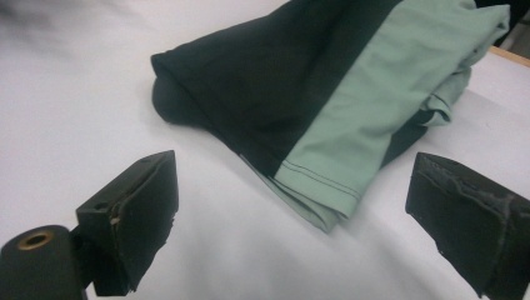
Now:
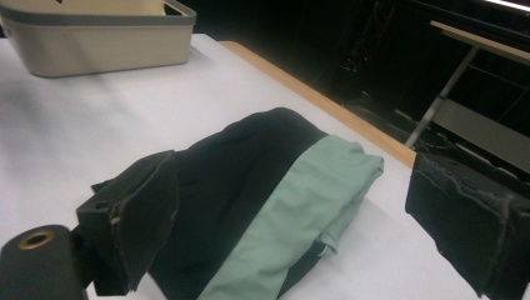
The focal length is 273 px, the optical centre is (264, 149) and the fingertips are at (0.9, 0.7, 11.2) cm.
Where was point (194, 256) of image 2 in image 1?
[277, 114]
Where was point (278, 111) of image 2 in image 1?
out of view
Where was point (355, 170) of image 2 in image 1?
[474, 19]
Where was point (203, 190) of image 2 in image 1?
[278, 51]
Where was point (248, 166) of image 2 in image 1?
[331, 22]
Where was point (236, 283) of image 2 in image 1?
[332, 141]
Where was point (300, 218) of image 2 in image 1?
[404, 74]
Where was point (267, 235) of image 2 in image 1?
[363, 93]
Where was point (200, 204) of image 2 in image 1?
[277, 64]
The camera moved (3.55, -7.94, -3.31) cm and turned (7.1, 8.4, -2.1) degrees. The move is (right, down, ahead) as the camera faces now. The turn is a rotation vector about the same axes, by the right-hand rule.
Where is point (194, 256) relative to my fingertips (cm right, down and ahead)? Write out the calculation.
Same point in image 1: (277, 114)
Lens distortion: small
Without the rotation = (277, 114) rotated by (-7.1, -8.4, 2.1) degrees = (238, 148)
Disparity in y = 148 − 256 = -108 px
Pixels from centre = 148 − 149 = -1 px
Depth = (focal length × move down − pixels from centre × move ahead) / disparity = (273 × (-7.94) − (-1) × (-3.31)) / (-108) = (-2167.62 − 3.31) / (-108) = -2170.93 / (-108) = 20.1 cm
Right of the camera = (x − centre x) × depth / focal length = (194 − 264) × 20.1 / 273 = -5.2 cm
Down from the camera = (y − centre y) × depth / focal length = (256 − 149) × 20.1 / 273 = 7.9 cm
From the fingertips = (right, down, depth) − fingertips = (-5.2, 7.9, 20.1) − (0.9, 0.7, 11.2) = (-6.1, 7.2, 8.9) cm
Between the fingers? no
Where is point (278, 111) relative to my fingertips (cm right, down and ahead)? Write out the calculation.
Same point in image 1: out of view, so can't triangulate
Estimated depth ≈ 32.2 cm
Right of the camera = (x − centre x) × depth / focal length = (278 − 264) × 32.2 / 273 = 1.7 cm
Down from the camera = (y − centre y) × depth / focal length = (111 − 149) × 32.2 / 273 = -4.5 cm
From the fingertips = (right, down, depth) − fingertips = (1.7, -4.5, 32.2) − (0.9, 0.7, 11.2) = (0.8, -5.2, 21.0) cm
Between the fingers? no
